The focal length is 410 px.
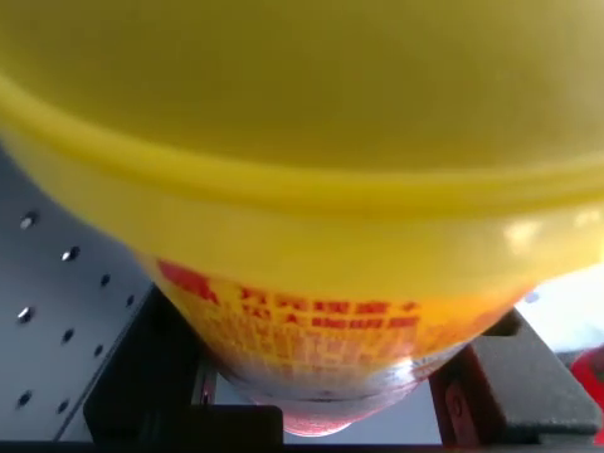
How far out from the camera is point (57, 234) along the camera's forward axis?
0.424ft

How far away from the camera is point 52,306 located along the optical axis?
13.9 cm

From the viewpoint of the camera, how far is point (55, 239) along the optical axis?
12.9 cm

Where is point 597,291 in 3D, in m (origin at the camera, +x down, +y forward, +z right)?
(0.040, 0.258, 0.181)

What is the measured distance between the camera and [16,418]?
140 millimetres

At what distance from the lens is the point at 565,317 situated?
0.248 m

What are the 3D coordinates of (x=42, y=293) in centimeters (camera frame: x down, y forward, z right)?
(2.3, 13.2, -8.7)

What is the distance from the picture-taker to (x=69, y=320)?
15.0 cm

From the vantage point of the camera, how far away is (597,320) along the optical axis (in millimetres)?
248

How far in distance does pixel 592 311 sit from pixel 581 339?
0.021m

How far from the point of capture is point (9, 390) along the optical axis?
132 mm

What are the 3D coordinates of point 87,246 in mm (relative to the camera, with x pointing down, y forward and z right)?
(7, 146, -79)

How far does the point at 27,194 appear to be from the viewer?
114 millimetres
